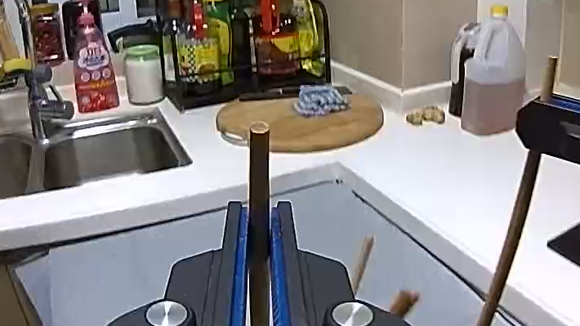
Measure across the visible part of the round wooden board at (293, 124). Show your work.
Actual size ≈ 33.8 cm
Edges: (217, 128), (383, 120)
Size in pixels = sqrt((383 - 217)^2 + (128 - 120)^2) = 166 px
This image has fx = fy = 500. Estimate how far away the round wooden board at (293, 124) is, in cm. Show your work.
Distance = focal length * actual size / size in pixels = 500 * 33.8 / 166 = 101.8 cm
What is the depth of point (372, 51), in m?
1.12
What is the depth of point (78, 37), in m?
1.17
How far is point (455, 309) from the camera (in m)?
0.54
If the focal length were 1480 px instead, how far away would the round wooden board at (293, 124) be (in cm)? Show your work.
Distance = focal length * actual size / size in pixels = 1480 * 33.8 / 166 = 301.3 cm
